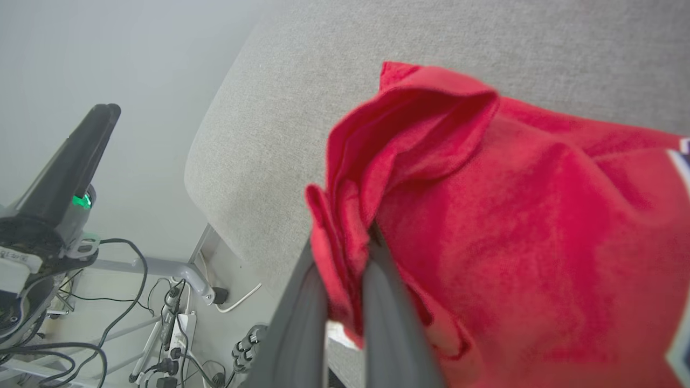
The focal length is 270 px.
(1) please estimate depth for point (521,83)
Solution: 15.1 cm
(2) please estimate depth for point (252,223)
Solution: 28.1 cm
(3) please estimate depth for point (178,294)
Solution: 101.6 cm
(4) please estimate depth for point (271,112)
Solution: 30.9 cm
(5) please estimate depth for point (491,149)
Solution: 13.6 cm
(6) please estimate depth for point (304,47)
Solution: 31.6 cm
